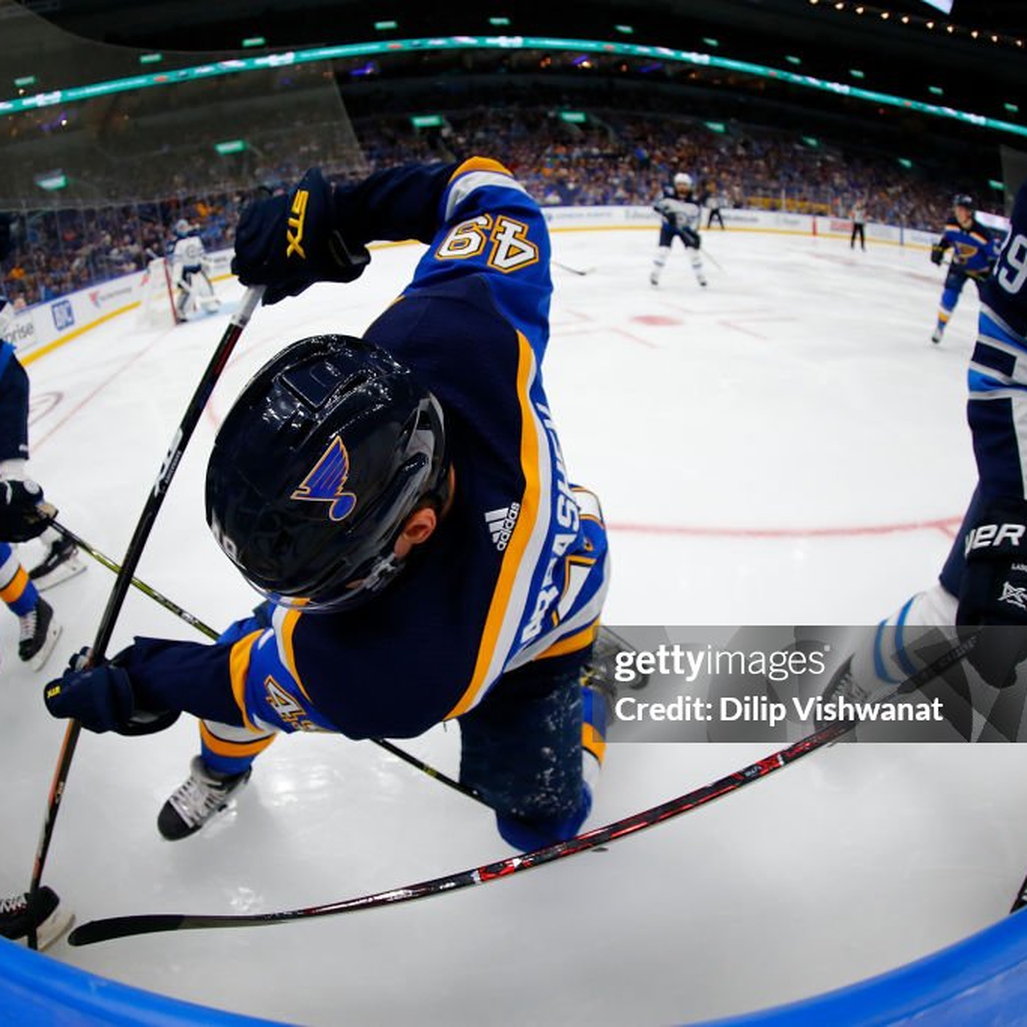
Tell which is farther away: the black stick shaft @ (137,555) or the black hockey helmet @ (324,471).
(1) the black hockey helmet
(2) the black stick shaft
2
Find the distance between the hockey skate @ (8,911) and the camera.
(1) 2.37 meters
(2) 0.86 meters
(3) 0.52 meters
(4) 1.43 meters
4
Let me know whether the spot at (737,853) is farther from the camera than 2 meters.
(1) No
(2) Yes
1
the depth at the spot at (910,848)?
(1) 2.42 meters
(2) 1.54 meters
2
camera to the spot at (951,842) distance pls
(1) 1.56 meters
(2) 3.31 meters
(3) 0.73 meters
1
Tell me how far into the scene the spot at (835,794) sits, measured from the camera.
(1) 0.85 meters
(2) 0.22 meters
(3) 0.43 meters
(4) 1.66 meters
4
Measure the hockey skate @ (8,911) to the black hockey helmet @ (324,471), straight line.
(1) 0.97 meters
(2) 2.78 meters
(3) 1.65 meters
1
